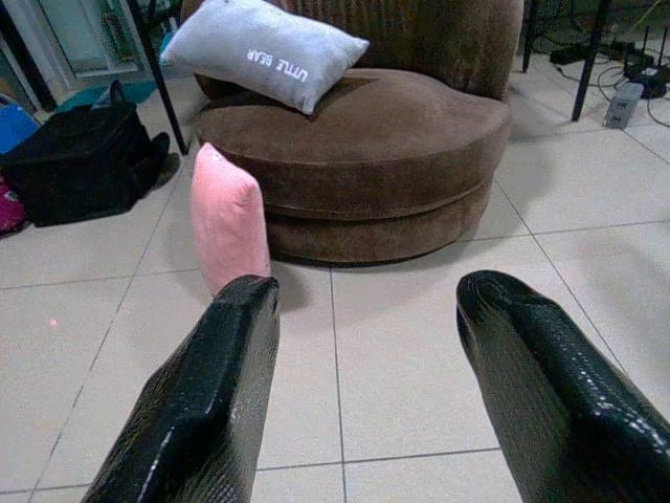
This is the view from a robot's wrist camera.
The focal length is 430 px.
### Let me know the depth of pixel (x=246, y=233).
854 millimetres

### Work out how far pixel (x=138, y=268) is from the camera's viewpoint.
1203 millimetres

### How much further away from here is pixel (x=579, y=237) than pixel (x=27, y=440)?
276 millimetres

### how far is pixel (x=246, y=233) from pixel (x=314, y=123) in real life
276 millimetres

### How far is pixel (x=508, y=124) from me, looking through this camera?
980 millimetres

